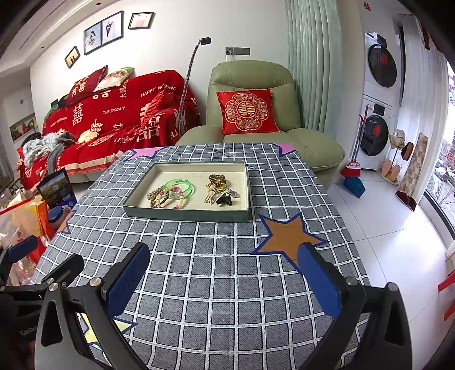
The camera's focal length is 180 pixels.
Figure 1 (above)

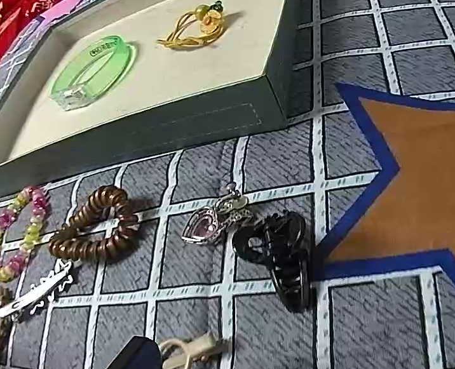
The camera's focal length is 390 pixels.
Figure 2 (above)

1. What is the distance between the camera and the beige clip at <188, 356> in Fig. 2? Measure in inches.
5.6
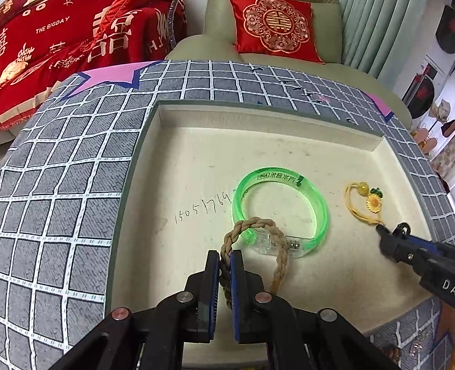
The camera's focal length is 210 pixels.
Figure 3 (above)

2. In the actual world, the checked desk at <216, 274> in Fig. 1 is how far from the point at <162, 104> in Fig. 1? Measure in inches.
50.8
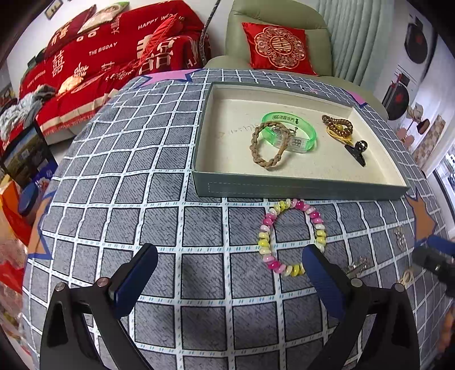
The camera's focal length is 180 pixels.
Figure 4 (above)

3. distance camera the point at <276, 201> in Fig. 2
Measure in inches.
6.8
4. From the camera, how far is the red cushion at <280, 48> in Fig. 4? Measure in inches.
27.9
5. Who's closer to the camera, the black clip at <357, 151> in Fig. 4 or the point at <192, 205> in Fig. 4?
point at <192, 205> in Fig. 4
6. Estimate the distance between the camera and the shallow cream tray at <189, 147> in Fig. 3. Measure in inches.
7.8
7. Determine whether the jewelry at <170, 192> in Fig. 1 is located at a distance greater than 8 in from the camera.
Yes
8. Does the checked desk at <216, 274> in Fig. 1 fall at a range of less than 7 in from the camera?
No
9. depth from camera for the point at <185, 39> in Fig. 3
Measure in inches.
23.5
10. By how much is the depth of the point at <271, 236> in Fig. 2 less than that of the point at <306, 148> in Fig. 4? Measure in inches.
2.4
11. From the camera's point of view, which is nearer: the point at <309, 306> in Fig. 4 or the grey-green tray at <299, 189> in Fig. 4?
point at <309, 306> in Fig. 4
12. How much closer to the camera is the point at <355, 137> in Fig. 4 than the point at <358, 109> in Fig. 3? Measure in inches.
3.3
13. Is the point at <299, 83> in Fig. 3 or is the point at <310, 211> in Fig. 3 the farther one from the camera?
point at <299, 83> in Fig. 3
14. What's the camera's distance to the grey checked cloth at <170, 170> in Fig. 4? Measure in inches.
7.1
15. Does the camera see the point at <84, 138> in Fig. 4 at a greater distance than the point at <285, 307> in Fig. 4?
Yes
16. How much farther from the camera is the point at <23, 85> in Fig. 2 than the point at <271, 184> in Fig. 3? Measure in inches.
7.3
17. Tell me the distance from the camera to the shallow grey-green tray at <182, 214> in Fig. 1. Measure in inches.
14.2
